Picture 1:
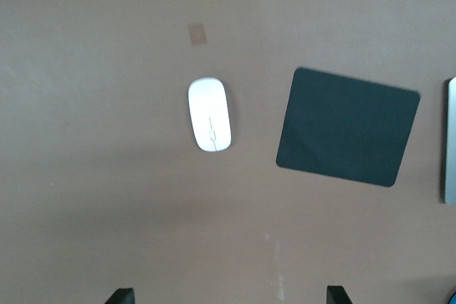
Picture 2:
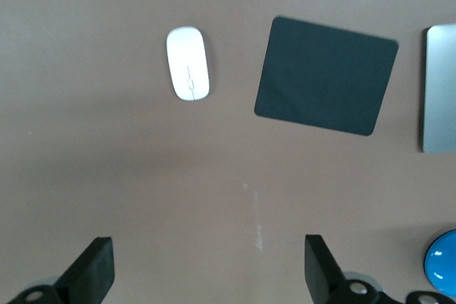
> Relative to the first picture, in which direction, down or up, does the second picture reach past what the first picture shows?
down
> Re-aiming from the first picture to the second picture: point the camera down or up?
down
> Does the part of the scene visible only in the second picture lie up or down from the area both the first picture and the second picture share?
down
